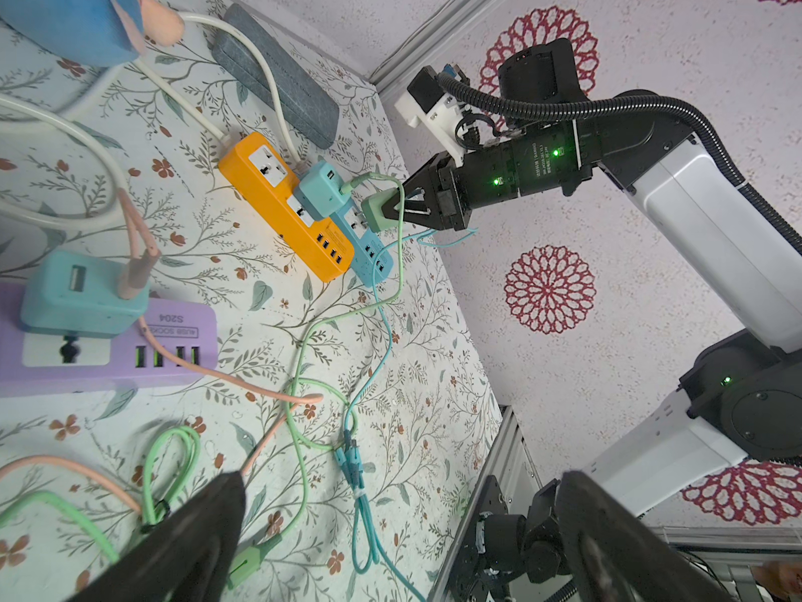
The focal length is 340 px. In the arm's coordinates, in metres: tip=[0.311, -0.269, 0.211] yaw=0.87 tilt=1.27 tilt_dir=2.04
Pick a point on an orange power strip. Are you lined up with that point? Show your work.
Orange power strip: at (254, 168)
Going straight down, the gripper lands at: (140, 518)
Gap right in the picture ≈ -0.021 m, after correcting for the viewing angle (in raw pixels, the point is right of the landing spot)
Gap up in the picture ≈ 0.264 m
Picture right, in the arm's axes = (cos(yaw), sin(yaw)) = (cos(0.87), sin(0.87)) = (0.645, 0.764)
Picture up, in the arm's axes = (-sin(yaw), cos(yaw)) = (-0.764, 0.645)
Move = gap right × picture right + gap up × picture up = -0.021 × (0.645, 0.764) + 0.264 × (-0.764, 0.645) = (-0.215, 0.154) m
Goal = tip + move = (0.311, -0.269) + (-0.215, 0.154) = (0.096, -0.115) m
Length of the move = √((-0.215)² + 0.154²) = 0.264 m
Lined up (within 0.02 m)? 0.264 ≥ 0.02, so no
